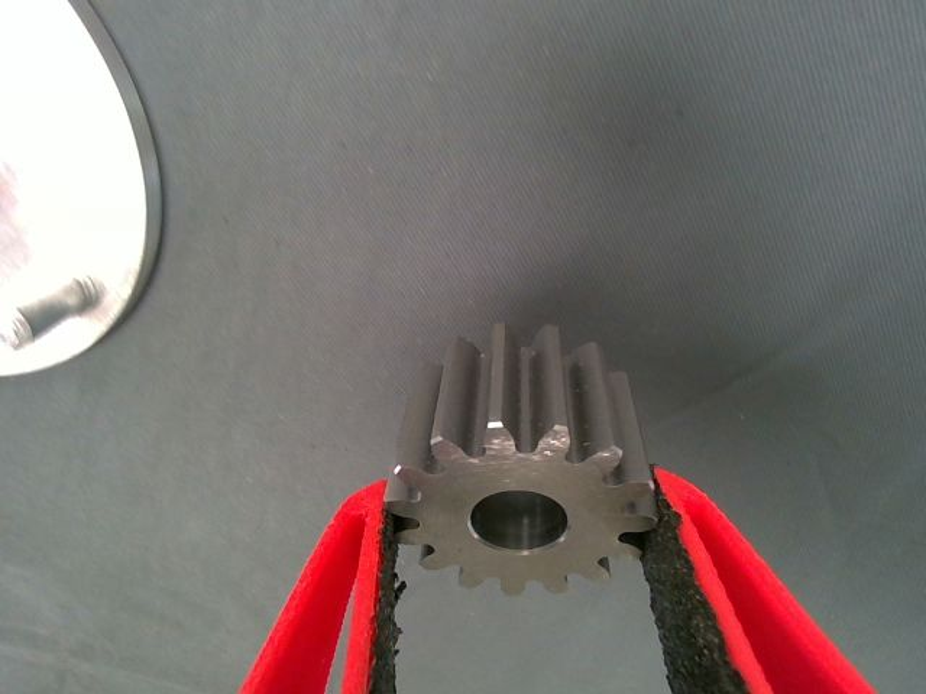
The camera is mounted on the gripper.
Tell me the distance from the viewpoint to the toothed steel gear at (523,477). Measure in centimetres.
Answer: Along the camera's viewing axis, the toothed steel gear at (523,477) is 8.1 cm out.
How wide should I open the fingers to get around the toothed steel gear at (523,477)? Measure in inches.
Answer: Edge to edge, the toothed steel gear at (523,477) spans 1.4 in.
